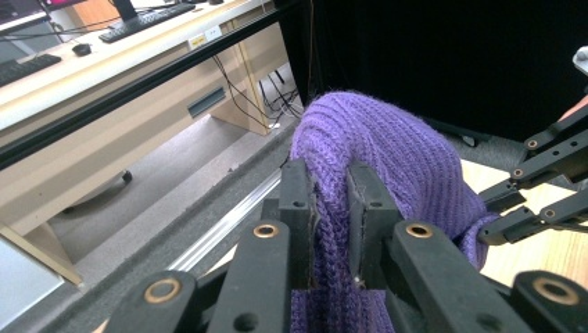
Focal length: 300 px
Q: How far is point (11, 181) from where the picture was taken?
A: Approximately 99cm.
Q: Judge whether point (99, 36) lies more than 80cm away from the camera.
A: Yes
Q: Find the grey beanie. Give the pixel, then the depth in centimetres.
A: I can't tell, because I don't see any grey beanie.
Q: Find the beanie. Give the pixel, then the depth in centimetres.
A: (388, 167), 13cm
